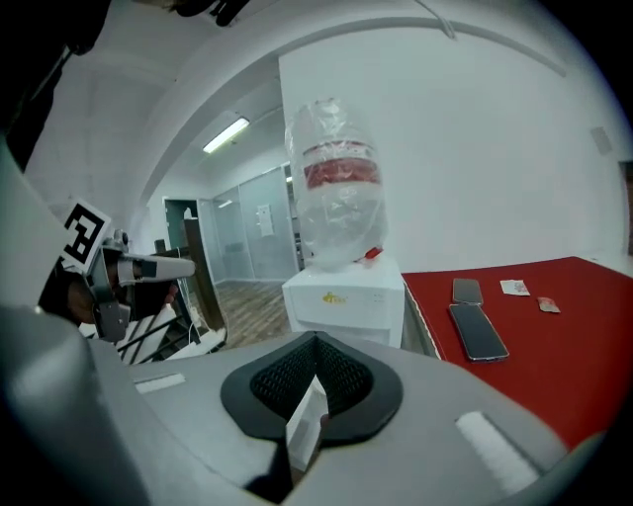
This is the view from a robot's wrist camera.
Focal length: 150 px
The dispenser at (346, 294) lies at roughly 0.31 metres from the camera.
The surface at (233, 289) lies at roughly 3.07 metres from the camera.
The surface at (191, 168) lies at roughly 2.81 metres from the camera.
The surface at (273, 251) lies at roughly 3.19 metres from the camera.
